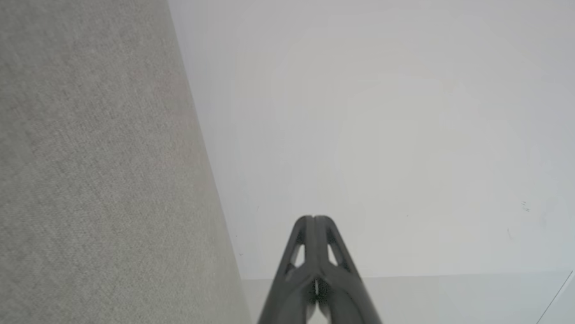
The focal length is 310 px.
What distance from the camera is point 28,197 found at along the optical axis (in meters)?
0.147

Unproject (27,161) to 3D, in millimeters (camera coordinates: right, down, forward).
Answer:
(-118, 0, 148)

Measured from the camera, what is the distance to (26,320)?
0.140m

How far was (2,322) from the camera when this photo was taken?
0.130m

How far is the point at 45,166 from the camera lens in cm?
15.6

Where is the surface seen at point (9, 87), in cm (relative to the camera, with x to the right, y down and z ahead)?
(-12.1, -3.2, 14.2)

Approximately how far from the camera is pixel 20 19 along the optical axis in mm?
148

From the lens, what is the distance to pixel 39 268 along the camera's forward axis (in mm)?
149

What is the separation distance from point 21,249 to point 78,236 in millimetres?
30

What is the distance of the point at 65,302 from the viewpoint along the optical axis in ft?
0.525

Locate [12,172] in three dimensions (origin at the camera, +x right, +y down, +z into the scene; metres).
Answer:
(-0.120, 0.005, 0.141)

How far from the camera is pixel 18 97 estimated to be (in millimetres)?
145

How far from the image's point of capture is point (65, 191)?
166mm
